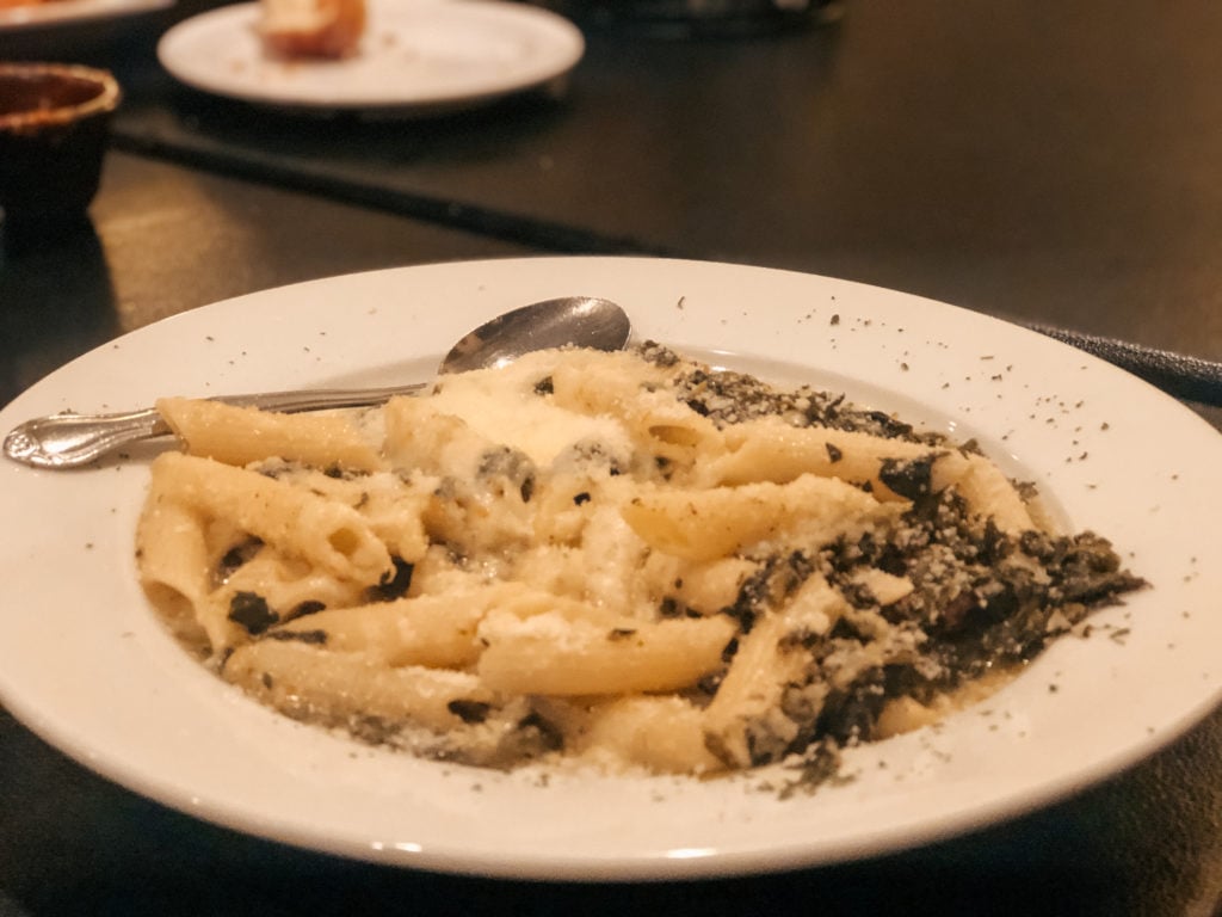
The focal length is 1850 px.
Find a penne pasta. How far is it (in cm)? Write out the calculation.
Pixel: (605, 564)
Endpoints: (136, 542), (1133, 586)
Apparent size = √((1133 - 136)² + (586 - 542)²) = 998 px
Real size ≈ 19.5 cm
Depth = focal length × real size / apparent size = 1850 × 19.5 / 998 = 36.1 cm
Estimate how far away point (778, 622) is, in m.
0.339
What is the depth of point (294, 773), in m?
0.297
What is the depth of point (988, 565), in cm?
36.3
